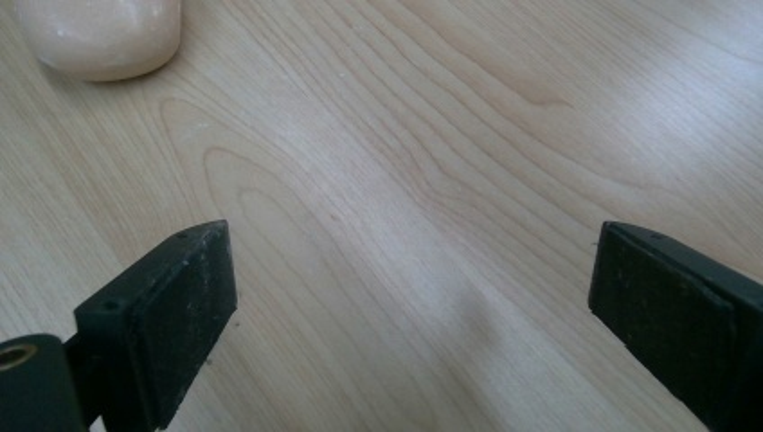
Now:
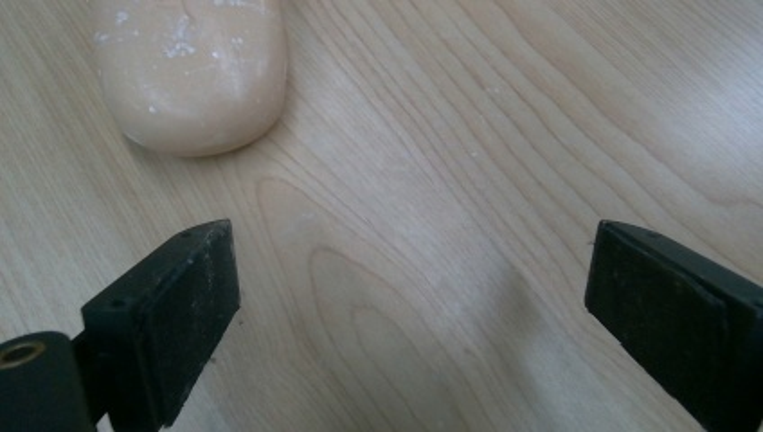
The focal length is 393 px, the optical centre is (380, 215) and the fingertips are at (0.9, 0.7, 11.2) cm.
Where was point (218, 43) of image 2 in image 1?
out of view
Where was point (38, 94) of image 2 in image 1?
out of view
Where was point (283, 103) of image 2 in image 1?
[180, 39]
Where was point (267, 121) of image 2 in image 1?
[163, 48]
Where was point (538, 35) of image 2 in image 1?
out of view
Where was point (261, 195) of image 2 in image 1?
[164, 111]
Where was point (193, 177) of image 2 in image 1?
[105, 100]
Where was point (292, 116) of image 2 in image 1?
[190, 52]
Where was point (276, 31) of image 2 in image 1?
out of view
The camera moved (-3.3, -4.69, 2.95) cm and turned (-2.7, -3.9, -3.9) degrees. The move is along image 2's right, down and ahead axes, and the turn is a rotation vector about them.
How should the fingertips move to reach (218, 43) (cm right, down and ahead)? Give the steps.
In image 1: out of view, so can't triangulate
Estimated depth ≈ 11.2 cm
Right of the camera = (x - centre x) · depth / focal length = (218 - 380) · 11.2 / 393 = -4.6 cm
Down from the camera = (y - centre y) · depth / focal length = (43 - 215) · 11.2 / 393 = -4.9 cm
Offset = (right, down, depth) - fingertips = (-4.6, -4.9, 11.2) - (0.9, 0.7, 11.2) = (-5.5, -5.6, 0.0) cm
Would closing now pinch that exact spot? no
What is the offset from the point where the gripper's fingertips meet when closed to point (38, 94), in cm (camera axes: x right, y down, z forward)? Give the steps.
In image 1: out of view, so can't triangulate
Estimated depth ≈ 13.5 cm
Right of the camera ≈ -11.9 cm
Down from the camera ≈ -4.2 cm
Offset = (right, down, depth) - fingertips = (-11.9, -4.2, 13.5) - (0.9, 0.7, 11.2) = (-12.8, -4.9, 2.3) cm
Would closing now pinch that exact spot? no
